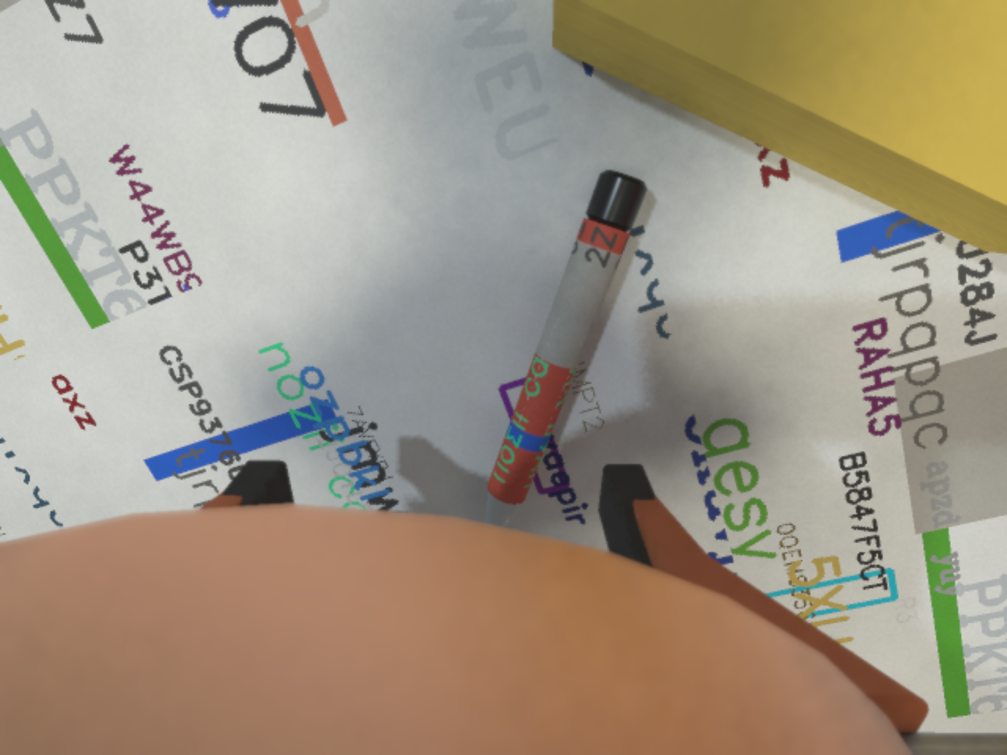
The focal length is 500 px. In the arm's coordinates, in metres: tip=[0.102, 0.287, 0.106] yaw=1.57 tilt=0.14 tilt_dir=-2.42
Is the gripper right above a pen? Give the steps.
Pen: at (564, 338)
Spot straight below the gripper: (473, 416)
Offset right in the picture: about 0.020 m
Offset up in the picture: about 0.022 m
Picture right, in the arm's axes = (cos(yaw), sin(yaw)) = (cos(1.57), sin(1.57)) = (0.001, 1.000)
Picture up, in the arm's axes = (-sin(yaw), cos(yaw)) = (-1.000, 0.001)
Move = offset right * picture right + offset up * picture up = 0.020 * (0.001, 1.000) + 0.022 * (-1.000, 0.001) = (-0.022, 0.020) m
Target = tip + move = (0.102, 0.287) + (-0.022, 0.020) = (0.080, 0.307) m
Distance to move = sqrt((-0.022)^2 + 0.020^2) = 0.030 m
Lined up (within 0.02 m)? 0.030 >= 0.02, so no
